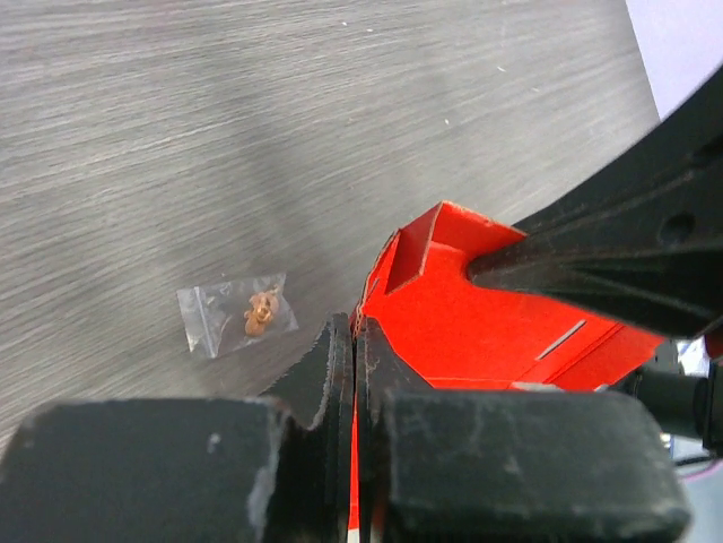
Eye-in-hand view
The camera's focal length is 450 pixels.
shallower of point (81, 93) and point (691, 183): point (691, 183)
distance camera to point (578, 256) (inches): 5.5
point (541, 49)-point (670, 34) closer to camera: point (541, 49)
point (595, 128) range from camera (inches): 18.8
point (12, 170) z-depth (inches): 8.1
